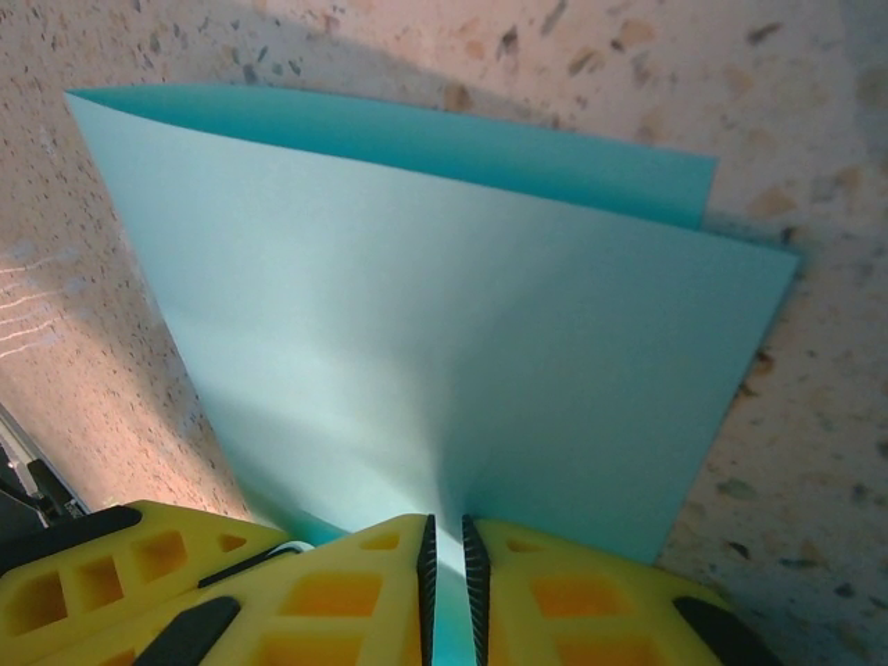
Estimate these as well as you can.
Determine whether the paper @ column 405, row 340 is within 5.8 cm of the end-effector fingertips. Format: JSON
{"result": true}

